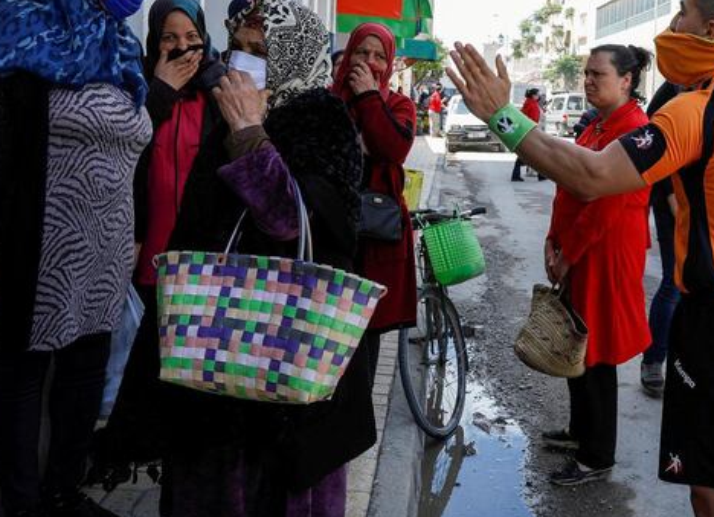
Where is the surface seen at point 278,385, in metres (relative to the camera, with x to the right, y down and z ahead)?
(-0.17, 0.27, 2.14)

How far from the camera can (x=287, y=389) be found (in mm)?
2140

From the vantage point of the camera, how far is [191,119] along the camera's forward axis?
11.2 feet

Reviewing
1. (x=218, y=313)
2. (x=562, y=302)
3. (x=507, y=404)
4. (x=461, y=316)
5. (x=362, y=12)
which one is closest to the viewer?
(x=218, y=313)

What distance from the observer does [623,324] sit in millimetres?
4134

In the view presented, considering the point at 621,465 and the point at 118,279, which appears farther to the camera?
the point at 621,465

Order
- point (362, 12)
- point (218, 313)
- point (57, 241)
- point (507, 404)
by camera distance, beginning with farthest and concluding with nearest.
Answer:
point (362, 12), point (507, 404), point (57, 241), point (218, 313)

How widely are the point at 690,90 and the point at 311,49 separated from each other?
1027 millimetres

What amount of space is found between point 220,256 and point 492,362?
4306 millimetres

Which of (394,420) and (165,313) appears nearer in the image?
(165,313)

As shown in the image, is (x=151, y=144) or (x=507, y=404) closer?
(x=151, y=144)

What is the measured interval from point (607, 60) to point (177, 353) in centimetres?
277

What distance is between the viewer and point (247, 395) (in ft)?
7.18

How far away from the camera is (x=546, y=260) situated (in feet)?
14.4

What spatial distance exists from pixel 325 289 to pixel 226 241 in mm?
370

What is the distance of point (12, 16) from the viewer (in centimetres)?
290

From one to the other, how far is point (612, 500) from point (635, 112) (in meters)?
1.65

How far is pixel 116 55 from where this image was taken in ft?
10.1

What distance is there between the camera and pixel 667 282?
543 cm

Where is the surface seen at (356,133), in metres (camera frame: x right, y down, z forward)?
(0.00, -0.31, 2.48)

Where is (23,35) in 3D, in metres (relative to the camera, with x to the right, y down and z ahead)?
(-0.93, -0.63, 2.87)

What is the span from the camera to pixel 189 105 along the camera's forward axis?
3.44 meters

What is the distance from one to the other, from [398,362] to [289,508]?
232cm
